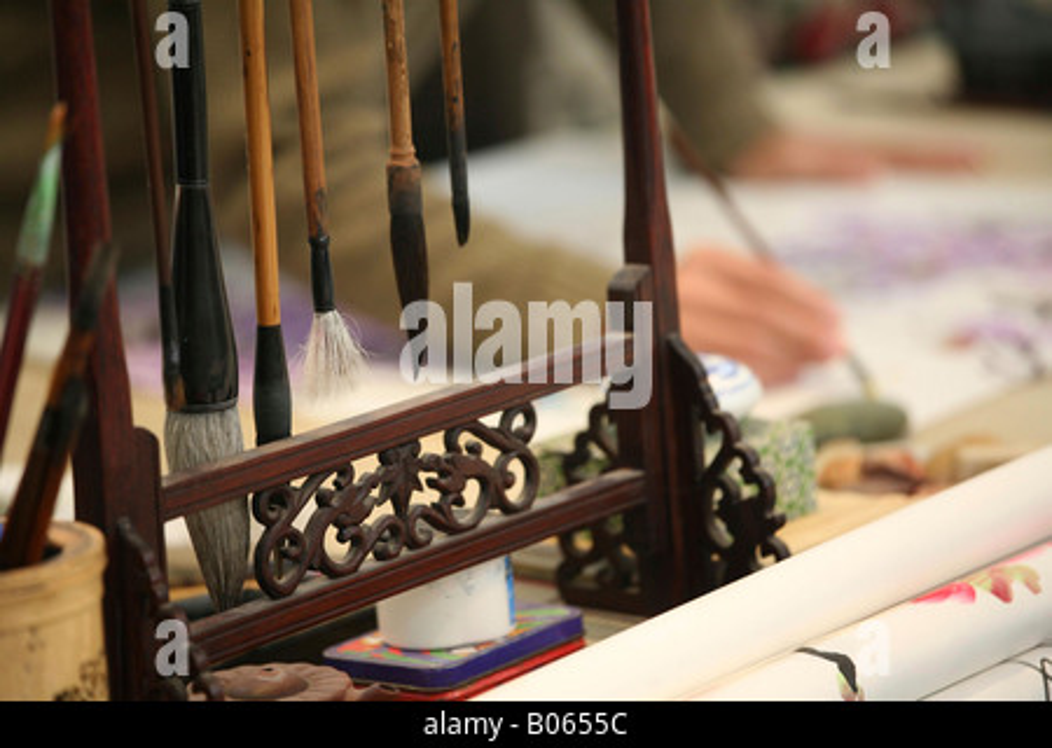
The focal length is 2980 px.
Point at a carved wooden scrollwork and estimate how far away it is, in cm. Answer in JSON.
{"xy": [396, 501], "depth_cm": 119.9}
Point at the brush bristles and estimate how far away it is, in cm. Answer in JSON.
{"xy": [218, 520], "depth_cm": 115.1}
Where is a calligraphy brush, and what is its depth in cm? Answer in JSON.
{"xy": [824, 417], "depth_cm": 178.2}
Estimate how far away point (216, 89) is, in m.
1.158
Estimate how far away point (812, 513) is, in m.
1.428
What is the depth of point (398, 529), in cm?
120.1
